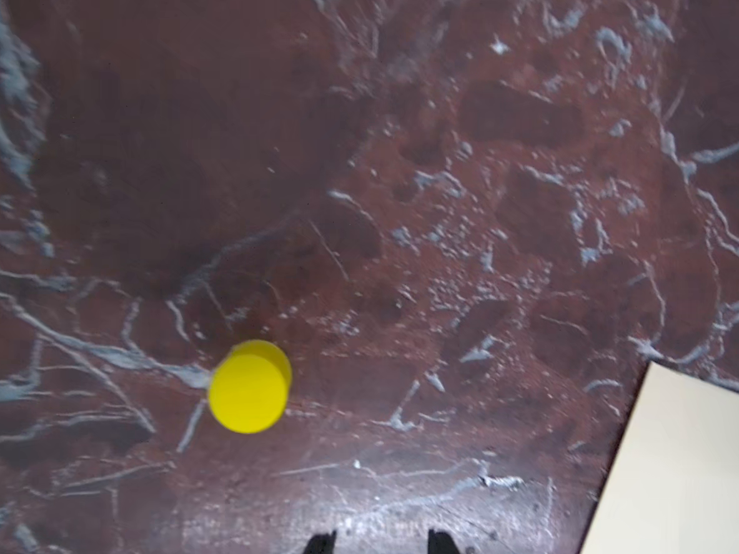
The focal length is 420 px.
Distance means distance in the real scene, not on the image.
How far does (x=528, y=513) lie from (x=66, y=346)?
19.6 centimetres

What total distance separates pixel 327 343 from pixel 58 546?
122 mm

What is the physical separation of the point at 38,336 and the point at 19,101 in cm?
7.4

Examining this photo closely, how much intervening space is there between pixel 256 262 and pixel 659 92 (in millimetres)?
178

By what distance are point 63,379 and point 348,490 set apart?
0.370ft

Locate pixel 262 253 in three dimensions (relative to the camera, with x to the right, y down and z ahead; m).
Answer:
(-0.040, -0.008, 0.159)

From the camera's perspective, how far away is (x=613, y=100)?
177 millimetres

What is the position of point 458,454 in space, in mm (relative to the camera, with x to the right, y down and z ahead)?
(38, 71, 173)

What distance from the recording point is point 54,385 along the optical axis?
150 mm

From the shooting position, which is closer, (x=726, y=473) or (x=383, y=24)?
(x=383, y=24)

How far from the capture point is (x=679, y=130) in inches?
7.16

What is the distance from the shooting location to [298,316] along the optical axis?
0.531 feet

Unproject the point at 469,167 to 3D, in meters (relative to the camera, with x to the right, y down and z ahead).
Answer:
(0.040, -0.040, 0.169)

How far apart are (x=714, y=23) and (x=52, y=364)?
290 mm

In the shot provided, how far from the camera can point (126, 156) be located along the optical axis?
0.498 ft

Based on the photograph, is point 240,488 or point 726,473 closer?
point 240,488

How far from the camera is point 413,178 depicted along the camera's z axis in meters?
0.166

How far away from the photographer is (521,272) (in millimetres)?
174

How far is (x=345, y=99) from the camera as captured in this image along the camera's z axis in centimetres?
16.2

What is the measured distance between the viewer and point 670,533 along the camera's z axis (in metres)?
0.189

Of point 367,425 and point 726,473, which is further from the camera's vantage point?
point 726,473
